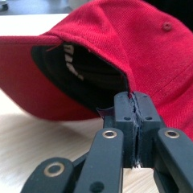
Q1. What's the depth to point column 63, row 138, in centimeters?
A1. 24.7 centimeters.

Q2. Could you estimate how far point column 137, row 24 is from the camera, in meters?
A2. 0.153 meters.

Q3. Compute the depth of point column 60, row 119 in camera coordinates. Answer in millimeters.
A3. 231 millimeters.

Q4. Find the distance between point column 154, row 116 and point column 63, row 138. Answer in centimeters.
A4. 18.8 centimeters.

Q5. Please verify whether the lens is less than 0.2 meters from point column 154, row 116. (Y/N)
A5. Y.

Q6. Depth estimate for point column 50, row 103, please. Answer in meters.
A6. 0.205 meters.

